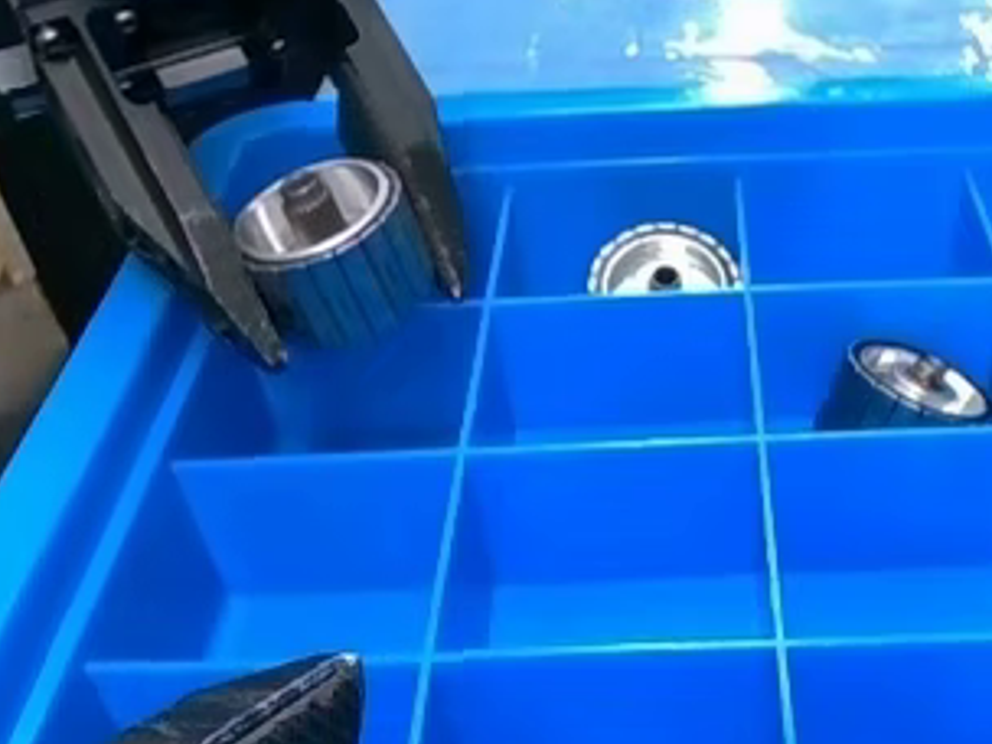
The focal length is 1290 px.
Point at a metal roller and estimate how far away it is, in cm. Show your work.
Position in the image: (334, 249)
Opposite edges: (297, 170), (378, 333)
Size in the image = √((378 - 297)² + (333 - 170)²) = 182 px
Real size ≈ 3.4 cm
Distance = focal length · real size / size in the image = 1290 · 3.4 / 182 = 24.1 cm
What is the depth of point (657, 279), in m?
0.289
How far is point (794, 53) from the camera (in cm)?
45.6
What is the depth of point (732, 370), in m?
0.276
